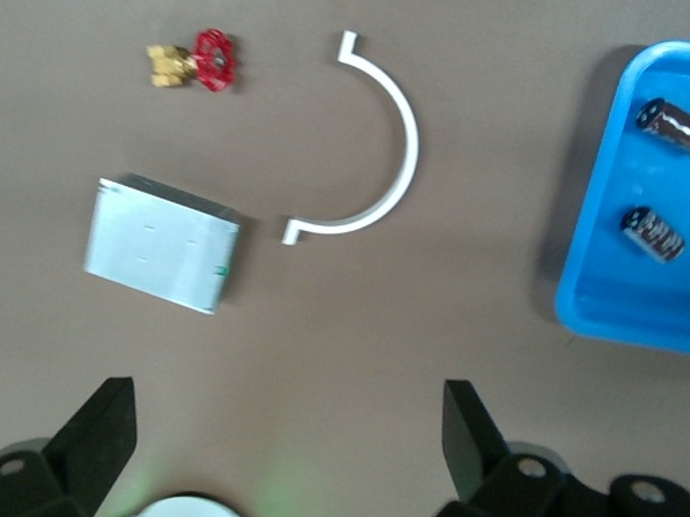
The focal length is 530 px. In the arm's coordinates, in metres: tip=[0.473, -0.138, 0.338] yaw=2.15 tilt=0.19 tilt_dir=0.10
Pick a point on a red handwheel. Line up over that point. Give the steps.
Red handwheel: pixel (214, 49)
Going straight down, the gripper lands at: (341, 184)
Error right in the image ≈ -0.102 m
Error up in the image ≈ 0.123 m
Image right, in the arm's axes = (cos(yaw), sin(yaw)) = (cos(2.15), sin(2.15)) = (-0.547, 0.837)
Image up, in the arm's axes = (-sin(yaw), cos(yaw)) = (-0.837, -0.547)
Move = error right * image right + error up * image up = -0.102 * (-0.547, 0.837) + 0.123 * (-0.837, -0.547) = (-0.047, -0.153) m
Goal = tip + move = (0.473, -0.138) + (-0.047, -0.153) = (0.426, -0.291) m
Distance to move = sqrt((-0.047)^2 + (-0.153)^2) = 0.160 m
Already lined up (within 0.02 m)? 0.160 >= 0.02, so no
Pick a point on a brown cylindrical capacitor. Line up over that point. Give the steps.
Brown cylindrical capacitor: pixel (660, 119)
Going straight down, the gripper lands at: (341, 184)
Error right in the image ≈ 0.264 m
Error up in the image ≈ 0.062 m
Image right, in the arm's axes = (cos(yaw), sin(yaw)) = (cos(2.15), sin(2.15)) = (-0.547, 0.837)
Image up, in the arm's axes = (-sin(yaw), cos(yaw)) = (-0.837, -0.547)
Move = error right * image right + error up * image up = 0.264 * (-0.547, 0.837) + 0.062 * (-0.837, -0.547) = (-0.196, 0.187) m
Goal = tip + move = (0.473, -0.138) + (-0.196, 0.187) = (0.277, 0.049) m
Distance to move = sqrt((-0.196)^2 + 0.187^2) = 0.271 m
Already lined up (within 0.02 m)? 0.271 >= 0.02, so no
